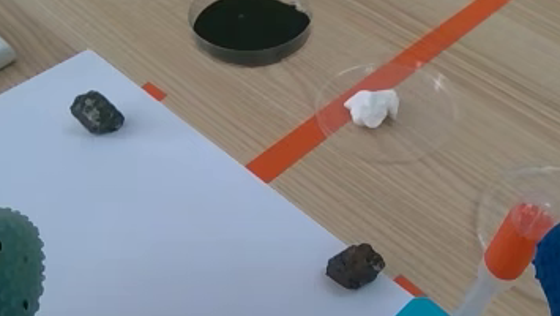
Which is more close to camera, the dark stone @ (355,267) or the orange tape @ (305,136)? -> It looks like the dark stone is nearer.
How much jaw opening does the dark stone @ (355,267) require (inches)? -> Best guess: 1.0 in.
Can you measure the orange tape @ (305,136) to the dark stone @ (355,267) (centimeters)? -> They're about 11.3 cm apart.
